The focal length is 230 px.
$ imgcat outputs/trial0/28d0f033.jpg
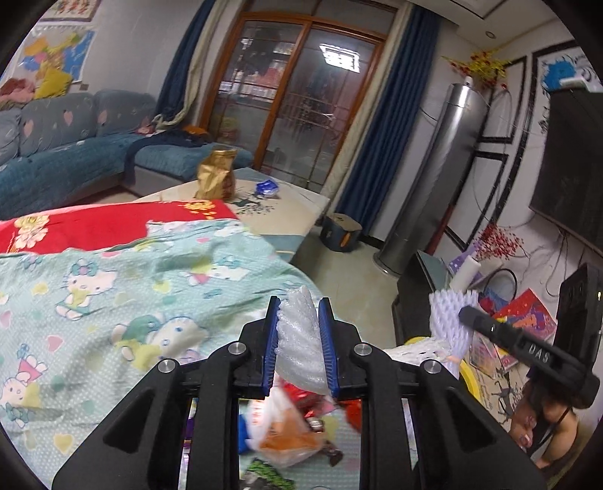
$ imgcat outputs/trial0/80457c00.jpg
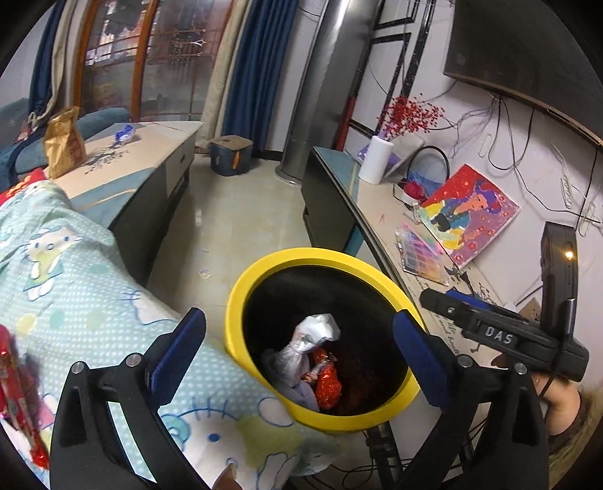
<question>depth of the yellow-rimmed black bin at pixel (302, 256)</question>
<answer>From where the picture was taken, the yellow-rimmed black bin at pixel (302, 256) is about 13.7 inches away.</answer>
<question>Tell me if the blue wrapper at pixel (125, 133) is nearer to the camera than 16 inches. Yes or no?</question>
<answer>no</answer>
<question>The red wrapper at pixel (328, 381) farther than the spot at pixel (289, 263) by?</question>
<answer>The front-to-back separation from the spot at pixel (289, 263) back to the red wrapper at pixel (328, 381) is 2.4 inches.</answer>
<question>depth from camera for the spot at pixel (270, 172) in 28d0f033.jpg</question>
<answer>The depth of the spot at pixel (270, 172) in 28d0f033.jpg is 97.9 inches.</answer>
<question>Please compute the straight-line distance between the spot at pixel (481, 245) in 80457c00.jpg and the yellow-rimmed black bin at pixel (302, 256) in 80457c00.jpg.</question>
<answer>A straight line from the spot at pixel (481, 245) in 80457c00.jpg to the yellow-rimmed black bin at pixel (302, 256) in 80457c00.jpg would be 22.6 inches long.</answer>
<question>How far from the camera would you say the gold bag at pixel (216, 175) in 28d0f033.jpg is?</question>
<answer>The gold bag at pixel (216, 175) in 28d0f033.jpg appears at a camera distance of 36.3 inches.</answer>
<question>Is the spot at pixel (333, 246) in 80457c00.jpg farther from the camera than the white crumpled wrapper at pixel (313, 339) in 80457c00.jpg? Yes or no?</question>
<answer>yes</answer>
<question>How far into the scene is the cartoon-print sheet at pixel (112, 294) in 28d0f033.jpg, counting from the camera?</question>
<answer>From where the picture was taken, the cartoon-print sheet at pixel (112, 294) in 28d0f033.jpg is about 9.6 inches away.</answer>
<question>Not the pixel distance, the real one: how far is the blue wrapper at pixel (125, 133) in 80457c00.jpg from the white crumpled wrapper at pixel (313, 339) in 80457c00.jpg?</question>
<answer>The real-world distance between the blue wrapper at pixel (125, 133) in 80457c00.jpg and the white crumpled wrapper at pixel (313, 339) in 80457c00.jpg is approximately 45.2 inches.</answer>
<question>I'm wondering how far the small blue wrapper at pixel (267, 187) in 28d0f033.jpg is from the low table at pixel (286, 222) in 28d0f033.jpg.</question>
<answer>The Euclidean distance from the low table at pixel (286, 222) in 28d0f033.jpg to the small blue wrapper at pixel (267, 187) in 28d0f033.jpg measures 13.1 inches.</answer>
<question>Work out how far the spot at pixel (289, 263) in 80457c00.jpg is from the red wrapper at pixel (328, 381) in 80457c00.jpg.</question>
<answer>The 3D distance between the spot at pixel (289, 263) in 80457c00.jpg and the red wrapper at pixel (328, 381) in 80457c00.jpg comes to 10.1 inches.</answer>
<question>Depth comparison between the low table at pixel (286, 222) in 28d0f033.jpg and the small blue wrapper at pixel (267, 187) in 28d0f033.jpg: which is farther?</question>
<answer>Of the low table at pixel (286, 222) in 28d0f033.jpg and the small blue wrapper at pixel (267, 187) in 28d0f033.jpg, the one farther from the camera is the small blue wrapper.</answer>
